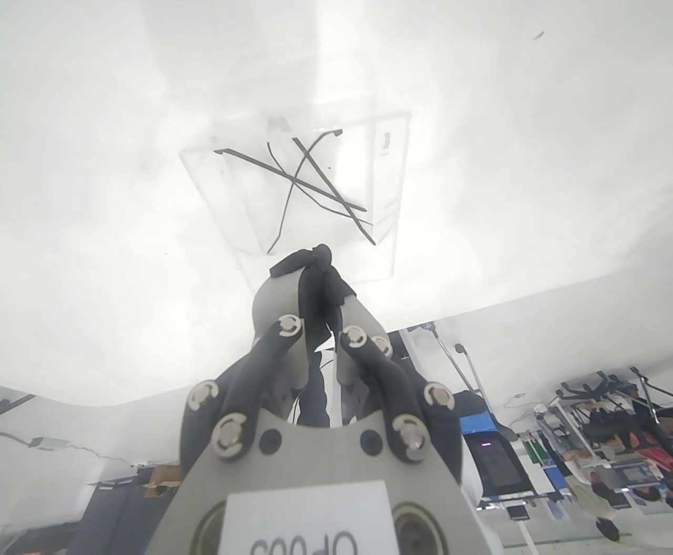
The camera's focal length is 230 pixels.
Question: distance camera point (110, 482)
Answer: 3522 mm

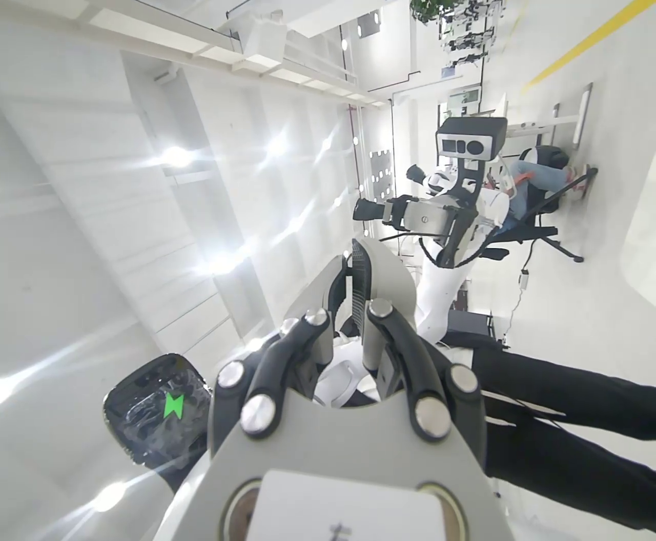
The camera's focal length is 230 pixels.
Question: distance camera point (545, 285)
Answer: 2575 mm

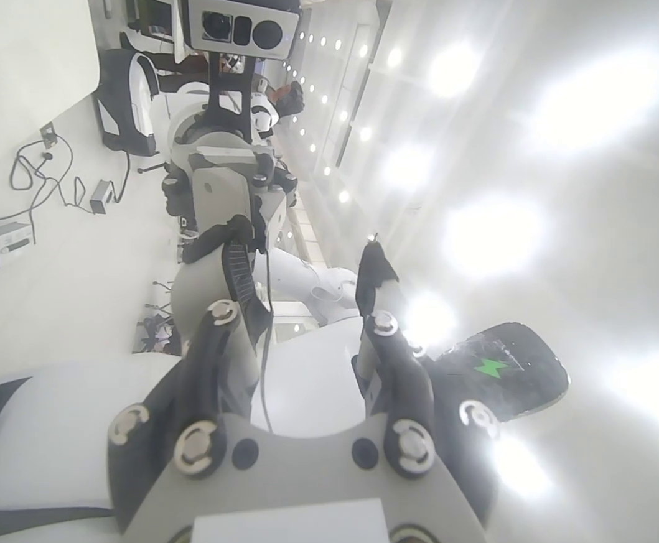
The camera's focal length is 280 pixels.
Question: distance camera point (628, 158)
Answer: 2749 mm

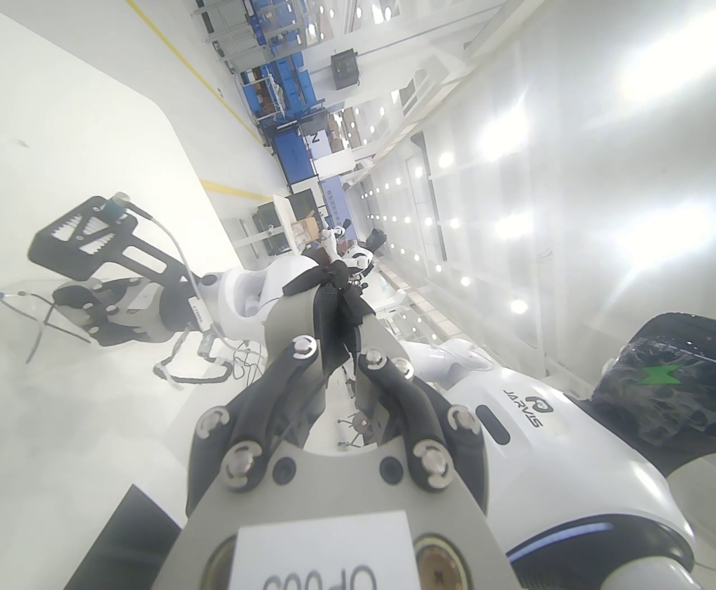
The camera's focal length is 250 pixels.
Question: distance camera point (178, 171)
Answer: 668 mm

